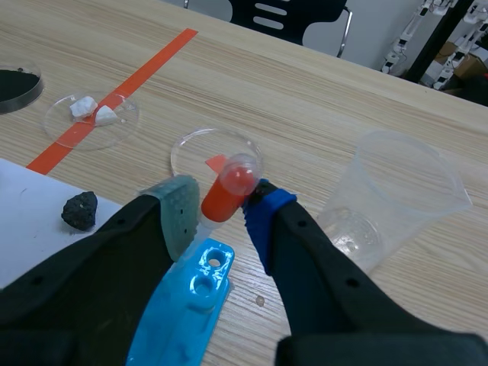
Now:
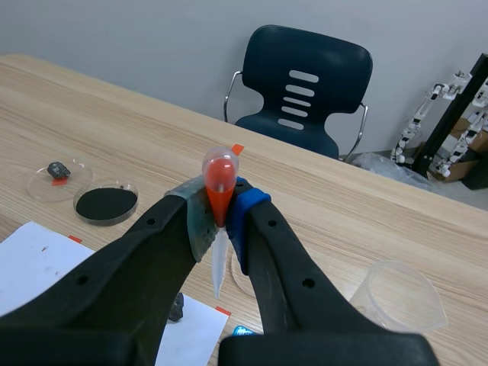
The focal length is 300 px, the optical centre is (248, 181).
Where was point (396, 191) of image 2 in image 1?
[386, 84]
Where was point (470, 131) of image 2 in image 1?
[457, 53]
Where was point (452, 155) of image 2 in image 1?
[436, 82]
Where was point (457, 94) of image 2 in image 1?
[449, 9]
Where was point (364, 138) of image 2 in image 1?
hidden
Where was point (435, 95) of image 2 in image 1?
[424, 10]
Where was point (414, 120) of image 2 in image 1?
[400, 42]
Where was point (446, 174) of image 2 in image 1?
hidden
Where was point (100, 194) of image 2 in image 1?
out of view
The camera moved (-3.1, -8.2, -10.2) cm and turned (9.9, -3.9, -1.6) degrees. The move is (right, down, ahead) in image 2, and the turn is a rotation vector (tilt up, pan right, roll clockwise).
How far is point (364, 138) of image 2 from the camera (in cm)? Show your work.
Match in image 1: hidden, so can't triangulate
Depth ≈ 177.3 cm
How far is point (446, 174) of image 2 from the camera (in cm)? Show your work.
Match in image 1: hidden, so can't triangulate
Depth ≈ 166.2 cm
